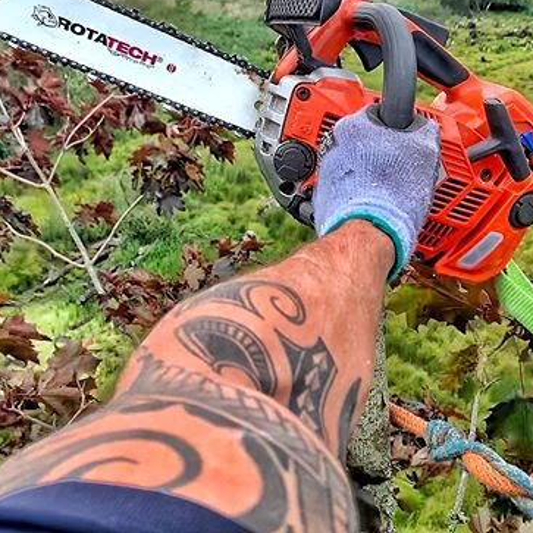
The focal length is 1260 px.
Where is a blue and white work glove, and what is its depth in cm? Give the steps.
Pixel: (378, 178)
Edge pixels: (376, 107), (389, 278)
Size in pixels = sqrt((389 - 376)^2 + (278 - 107)^2) = 171 px
Physical size: about 12.7 cm
Distance from the camera = focal length * physical size / size in pixels = 1260 * 12.7 / 171 = 93.6 cm
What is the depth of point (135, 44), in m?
1.21
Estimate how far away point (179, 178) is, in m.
1.58
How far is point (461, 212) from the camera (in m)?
1.09
